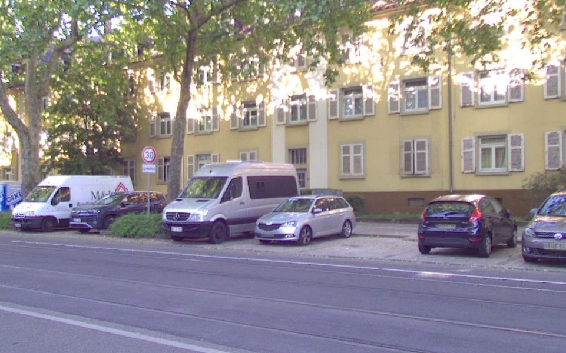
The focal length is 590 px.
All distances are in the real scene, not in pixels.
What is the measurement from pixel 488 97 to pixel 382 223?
7.62 meters

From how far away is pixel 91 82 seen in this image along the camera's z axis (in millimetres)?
37175

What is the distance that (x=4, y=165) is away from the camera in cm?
4818

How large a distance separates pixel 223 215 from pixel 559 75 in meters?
15.9

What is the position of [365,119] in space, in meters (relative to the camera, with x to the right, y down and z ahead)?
(4.12, -2.82, 30.25)

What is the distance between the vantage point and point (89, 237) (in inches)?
863

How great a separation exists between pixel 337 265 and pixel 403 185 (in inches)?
684

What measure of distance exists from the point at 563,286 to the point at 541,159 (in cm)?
1801

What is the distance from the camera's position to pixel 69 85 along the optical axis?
3641cm

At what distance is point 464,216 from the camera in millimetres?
14336

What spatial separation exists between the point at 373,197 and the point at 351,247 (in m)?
12.6

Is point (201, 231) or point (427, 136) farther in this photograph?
point (427, 136)

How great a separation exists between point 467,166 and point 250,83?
13.4 metres

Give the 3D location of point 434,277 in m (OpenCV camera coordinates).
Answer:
(2.52, 1.66, 10.13)

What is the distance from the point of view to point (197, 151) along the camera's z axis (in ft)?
120

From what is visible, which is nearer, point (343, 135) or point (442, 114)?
point (442, 114)

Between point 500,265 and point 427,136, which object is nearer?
point 500,265

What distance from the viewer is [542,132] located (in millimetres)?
25755

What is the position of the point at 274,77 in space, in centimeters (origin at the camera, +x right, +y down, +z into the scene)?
(-51, -543, 3327)

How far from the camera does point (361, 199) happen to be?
94.2 ft

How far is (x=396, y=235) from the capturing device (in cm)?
2000

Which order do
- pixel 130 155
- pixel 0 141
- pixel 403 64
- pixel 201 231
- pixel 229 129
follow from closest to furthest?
pixel 201 231 → pixel 403 64 → pixel 229 129 → pixel 130 155 → pixel 0 141

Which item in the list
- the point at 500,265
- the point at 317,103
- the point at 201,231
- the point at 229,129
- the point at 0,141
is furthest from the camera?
the point at 0,141
